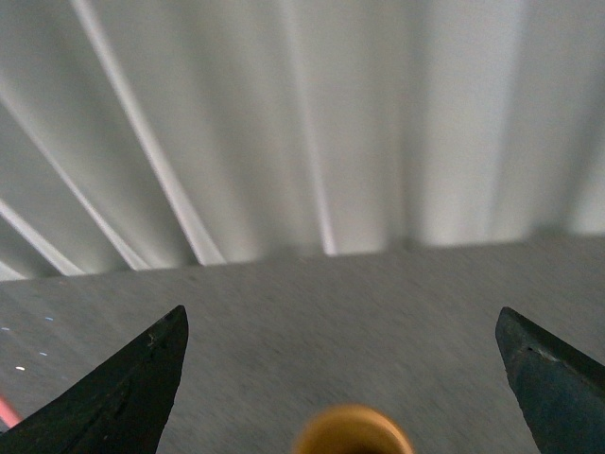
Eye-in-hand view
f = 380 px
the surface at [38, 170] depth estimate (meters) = 0.509
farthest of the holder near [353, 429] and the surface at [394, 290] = surface at [394, 290]
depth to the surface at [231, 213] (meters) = 0.521
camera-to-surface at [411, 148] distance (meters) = 0.451
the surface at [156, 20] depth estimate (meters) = 0.348
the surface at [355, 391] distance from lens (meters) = 0.405
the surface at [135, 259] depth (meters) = 0.600
